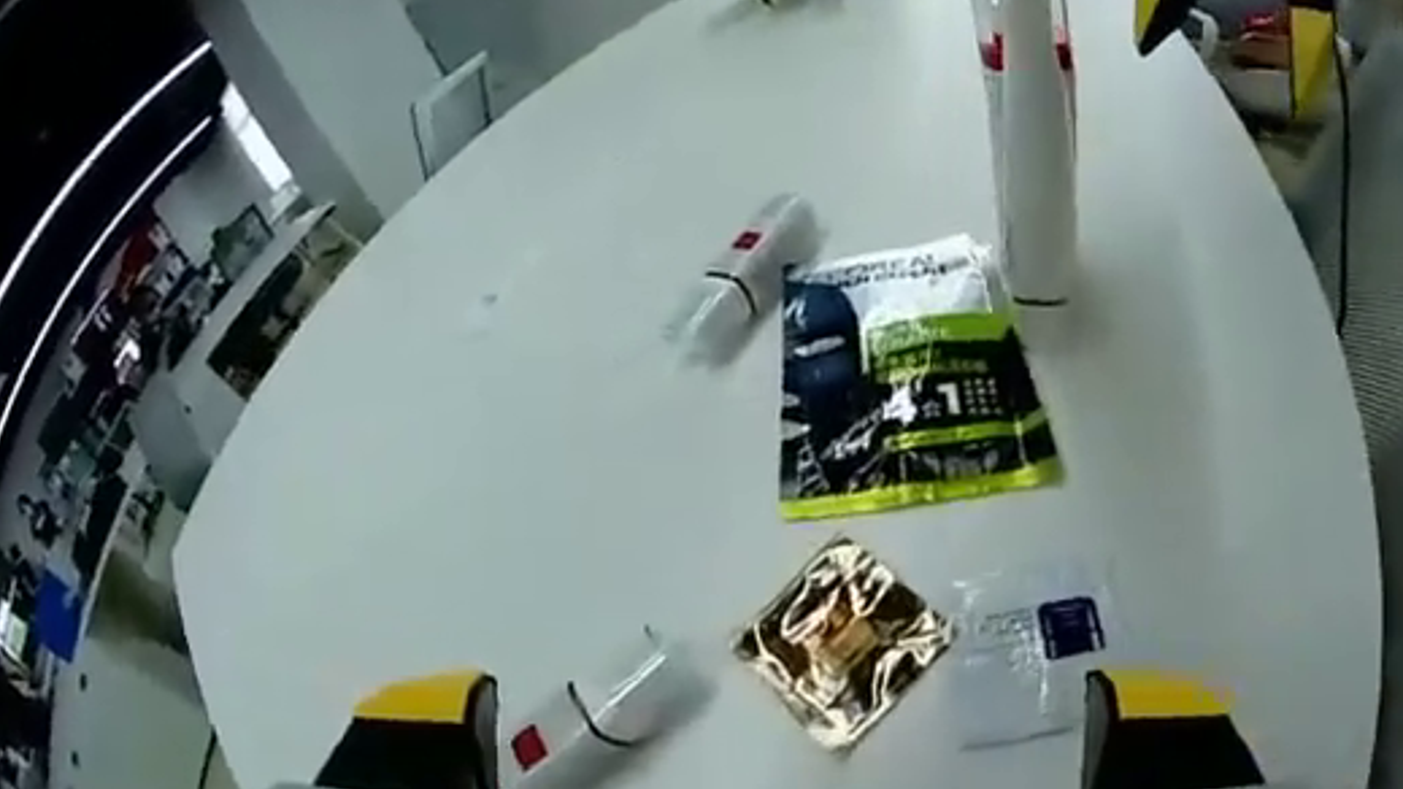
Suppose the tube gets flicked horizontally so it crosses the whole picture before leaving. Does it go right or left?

left

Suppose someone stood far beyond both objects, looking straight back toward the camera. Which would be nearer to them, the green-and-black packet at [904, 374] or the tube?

the green-and-black packet

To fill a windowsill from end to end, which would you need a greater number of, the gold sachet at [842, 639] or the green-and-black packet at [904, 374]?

the gold sachet

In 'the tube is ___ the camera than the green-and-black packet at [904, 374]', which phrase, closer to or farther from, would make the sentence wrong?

farther from

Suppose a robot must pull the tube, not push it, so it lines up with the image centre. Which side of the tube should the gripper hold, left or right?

left

